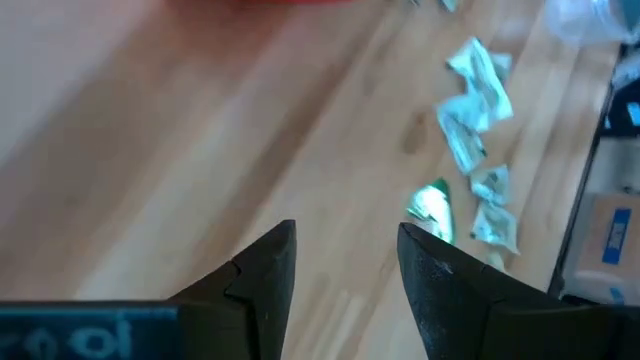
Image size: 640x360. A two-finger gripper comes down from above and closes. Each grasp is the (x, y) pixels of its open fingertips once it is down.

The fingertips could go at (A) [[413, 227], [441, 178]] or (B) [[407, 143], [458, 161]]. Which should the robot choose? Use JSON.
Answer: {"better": "A", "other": "misses"}

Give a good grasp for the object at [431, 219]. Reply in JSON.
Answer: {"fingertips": [[428, 149], [434, 267]]}

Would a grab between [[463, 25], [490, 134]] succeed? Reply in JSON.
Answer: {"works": true}

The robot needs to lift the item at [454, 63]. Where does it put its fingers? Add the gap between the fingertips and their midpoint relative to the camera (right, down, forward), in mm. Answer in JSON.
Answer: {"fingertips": [[447, 44], [487, 137]], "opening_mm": 80, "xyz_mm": [109, -67, 241]}

